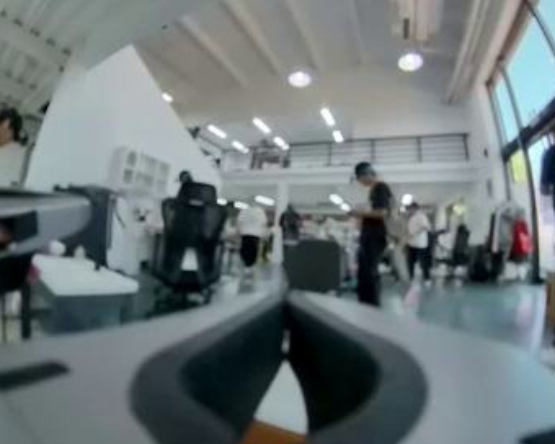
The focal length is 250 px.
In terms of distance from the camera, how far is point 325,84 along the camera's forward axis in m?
6.436

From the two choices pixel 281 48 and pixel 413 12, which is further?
pixel 281 48

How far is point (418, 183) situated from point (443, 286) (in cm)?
318.2

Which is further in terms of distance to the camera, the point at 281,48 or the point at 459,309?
the point at 281,48

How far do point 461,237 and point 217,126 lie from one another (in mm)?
7648

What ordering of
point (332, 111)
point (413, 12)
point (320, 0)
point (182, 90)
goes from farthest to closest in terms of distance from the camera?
point (182, 90), point (332, 111), point (320, 0), point (413, 12)

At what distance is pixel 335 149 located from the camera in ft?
21.763

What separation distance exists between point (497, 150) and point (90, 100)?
294.59 inches

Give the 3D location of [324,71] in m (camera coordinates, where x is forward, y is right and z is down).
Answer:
(6.405, 1.409, -4.529)

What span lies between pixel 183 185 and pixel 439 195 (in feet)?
21.656

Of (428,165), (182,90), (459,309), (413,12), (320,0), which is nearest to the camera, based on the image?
(459,309)

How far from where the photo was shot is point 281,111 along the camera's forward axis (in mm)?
6919

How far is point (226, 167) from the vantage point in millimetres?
8047

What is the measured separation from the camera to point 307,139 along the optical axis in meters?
7.205

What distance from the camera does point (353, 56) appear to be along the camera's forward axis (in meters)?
5.672

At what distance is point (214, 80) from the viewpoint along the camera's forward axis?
7.506m

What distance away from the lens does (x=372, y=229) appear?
7.085 feet

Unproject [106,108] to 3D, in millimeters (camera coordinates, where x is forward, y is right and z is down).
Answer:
(2969, -2571, -1574)

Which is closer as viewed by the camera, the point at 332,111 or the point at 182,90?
the point at 332,111

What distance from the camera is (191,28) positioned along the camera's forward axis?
5000 mm

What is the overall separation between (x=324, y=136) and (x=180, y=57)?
5.218 meters

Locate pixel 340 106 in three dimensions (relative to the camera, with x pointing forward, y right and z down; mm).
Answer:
(6296, 1799, -3236)

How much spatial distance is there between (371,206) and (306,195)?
17.913 ft
